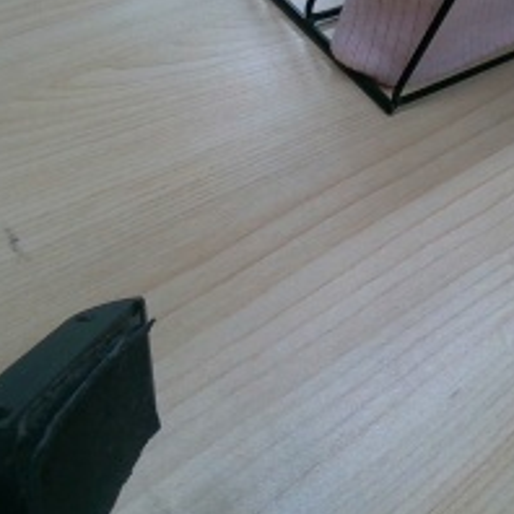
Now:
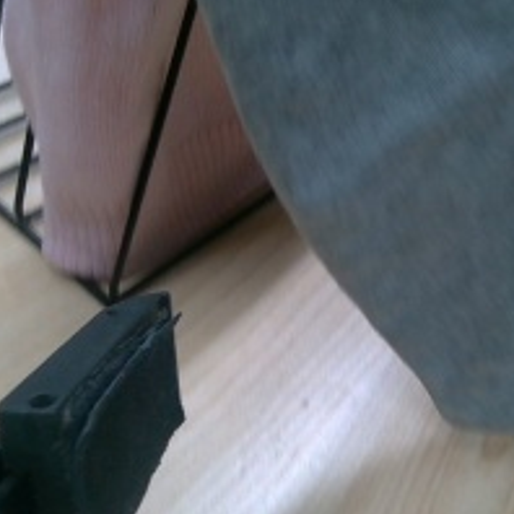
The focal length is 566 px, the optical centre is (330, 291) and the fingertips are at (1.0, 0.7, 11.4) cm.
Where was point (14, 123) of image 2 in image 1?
out of view
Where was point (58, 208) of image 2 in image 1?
out of view
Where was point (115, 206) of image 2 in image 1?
out of view
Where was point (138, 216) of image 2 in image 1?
[442, 17]
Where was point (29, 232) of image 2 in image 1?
[315, 30]
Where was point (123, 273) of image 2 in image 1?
[411, 79]
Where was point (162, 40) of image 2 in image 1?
out of view
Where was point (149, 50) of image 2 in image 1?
out of view
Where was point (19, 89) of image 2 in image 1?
out of view
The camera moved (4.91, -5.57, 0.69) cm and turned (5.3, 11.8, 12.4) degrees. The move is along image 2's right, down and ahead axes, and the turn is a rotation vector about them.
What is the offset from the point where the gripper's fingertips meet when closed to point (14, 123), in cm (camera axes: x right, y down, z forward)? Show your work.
Match in image 1: out of view, so can't triangulate
Depth by eye ≈ 28.6 cm
Right of the camera ≈ -16.2 cm
Down from the camera ≈ -8.6 cm
From the fingertips = (right, down, depth) - fingertips = (-16.2, -8.6, 28.6) - (1.0, 0.7, 11.4) = (-17.2, -9.3, 17.2) cm
Between the fingers? no
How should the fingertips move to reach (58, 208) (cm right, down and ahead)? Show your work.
Match in image 1: out of view, so can't triangulate
Depth by eye ≈ 20.3 cm
Right of the camera = (x - centre x) * depth / focal length = (58 - 330) * 20.3 / 566 = -9.8 cm
Down from the camera = (y - centre y) * depth / focal length = (208 - 291) * 20.3 / 566 = -3.0 cm
From the fingertips = (right, down, depth) - fingertips = (-9.8, -3.0, 20.3) - (1.0, 0.7, 11.4) = (-10.8, -3.7, 8.9) cm
Between the fingers? no
